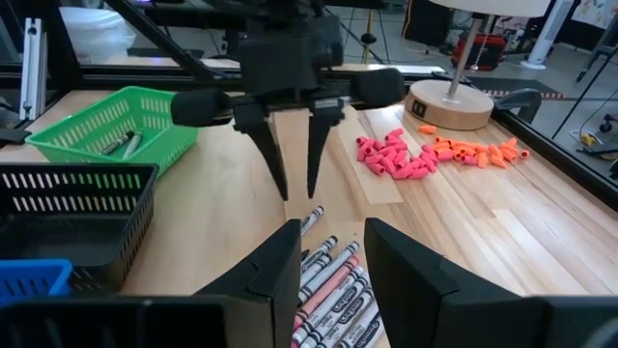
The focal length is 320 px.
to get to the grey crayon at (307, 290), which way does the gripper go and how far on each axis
left by 1.0 cm, down by 11.5 cm and forward by 10.3 cm

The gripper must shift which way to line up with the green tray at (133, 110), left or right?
left

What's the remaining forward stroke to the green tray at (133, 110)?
roughly 33.5 cm

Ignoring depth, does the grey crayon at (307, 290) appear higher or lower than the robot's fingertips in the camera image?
lower

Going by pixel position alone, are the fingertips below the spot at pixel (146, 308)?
no

